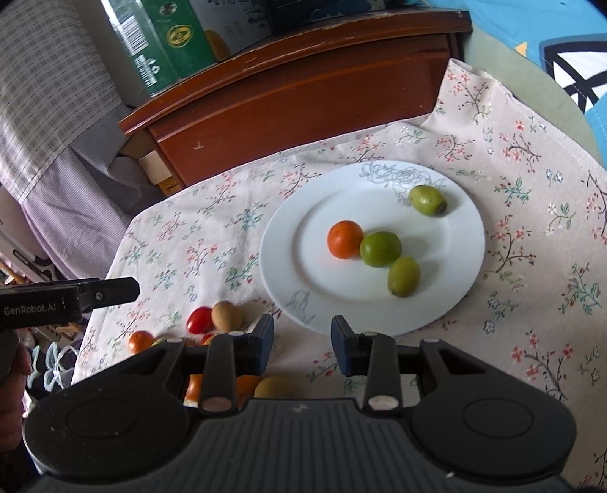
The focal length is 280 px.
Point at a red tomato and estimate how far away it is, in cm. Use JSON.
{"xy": [199, 319], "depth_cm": 24.1}
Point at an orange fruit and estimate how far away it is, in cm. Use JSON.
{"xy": [345, 239], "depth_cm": 22.7}
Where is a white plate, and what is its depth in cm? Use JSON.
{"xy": [311, 273], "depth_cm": 24.5}
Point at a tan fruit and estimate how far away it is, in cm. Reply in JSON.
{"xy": [226, 315], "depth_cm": 22.8}
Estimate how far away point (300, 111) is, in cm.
33.5
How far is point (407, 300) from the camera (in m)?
0.194
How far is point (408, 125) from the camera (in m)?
0.324
